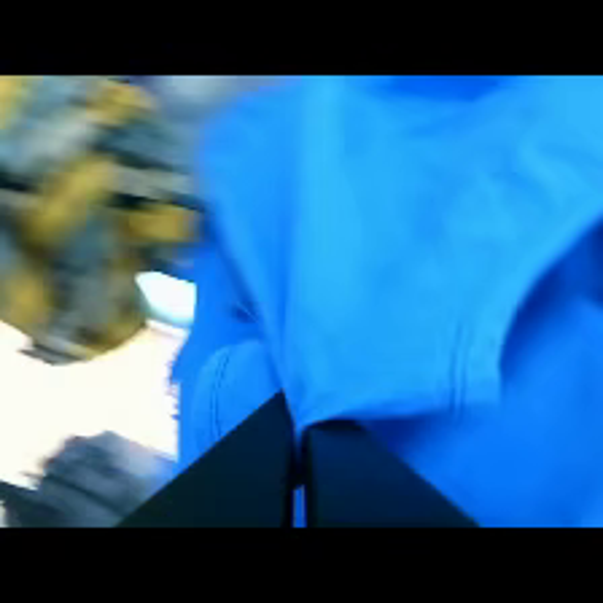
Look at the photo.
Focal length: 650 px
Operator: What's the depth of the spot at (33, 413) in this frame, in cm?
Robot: 46.7cm
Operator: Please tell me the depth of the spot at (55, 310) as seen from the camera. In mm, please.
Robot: 480mm
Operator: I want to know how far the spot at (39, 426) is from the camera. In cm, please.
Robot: 46.5cm
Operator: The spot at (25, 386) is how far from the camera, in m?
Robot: 0.471m
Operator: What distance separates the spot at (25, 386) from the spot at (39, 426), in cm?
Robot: 3.2cm
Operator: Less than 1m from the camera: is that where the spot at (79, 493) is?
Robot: Yes
